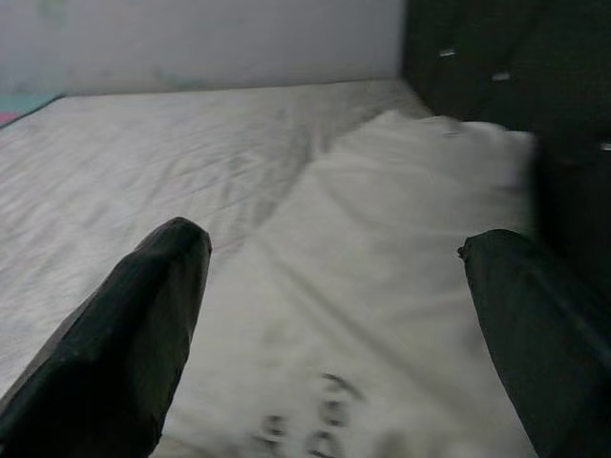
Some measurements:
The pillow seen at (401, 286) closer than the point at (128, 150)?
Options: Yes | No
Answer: Yes
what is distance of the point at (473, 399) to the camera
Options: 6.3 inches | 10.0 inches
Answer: 10.0 inches
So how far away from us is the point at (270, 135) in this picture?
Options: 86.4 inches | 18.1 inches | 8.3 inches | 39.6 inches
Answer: 39.6 inches
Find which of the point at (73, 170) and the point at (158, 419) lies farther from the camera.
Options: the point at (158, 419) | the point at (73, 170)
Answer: the point at (73, 170)
